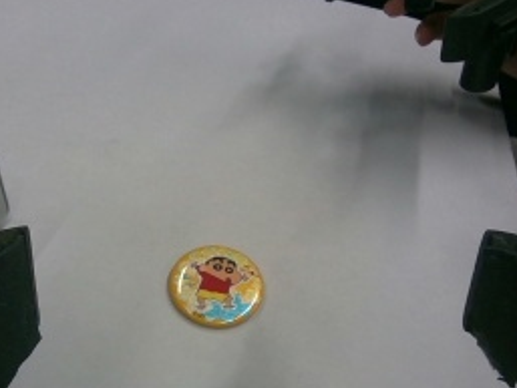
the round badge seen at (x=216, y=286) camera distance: 7.9 inches
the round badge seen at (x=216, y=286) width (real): 1.7 inches
